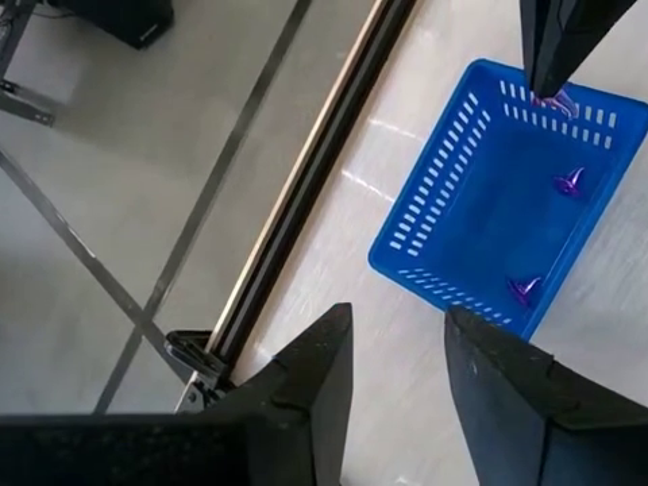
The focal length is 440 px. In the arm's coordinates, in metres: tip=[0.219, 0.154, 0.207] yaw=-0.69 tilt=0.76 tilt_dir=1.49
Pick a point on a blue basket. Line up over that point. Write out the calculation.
Blue basket: at (483, 230)
Where the gripper would land: (528, 345)
Gap right in the image ≈ -0.023 m
Gap up in the image ≈ 0.082 m
Image right, in the arm's axes = (cos(yaw), sin(yaw)) = (cos(-0.69), sin(-0.69)) = (0.771, -0.637)
Image up, in the arm's axes = (-sin(yaw), cos(yaw)) = (0.637, 0.771)
Move = gap right × image right + gap up × image up = -0.023 × (0.771, -0.637) + 0.082 × (0.637, 0.771) = (0.035, 0.078) m
New position = tip + move = (0.219, 0.154) + (0.035, 0.078) = (0.254, 0.232) m
Distance to move = √(0.035² + 0.078²) = 0.085 m
Lined up to begin with (within 0.02 m)? 0.085 ≥ 0.02, so no
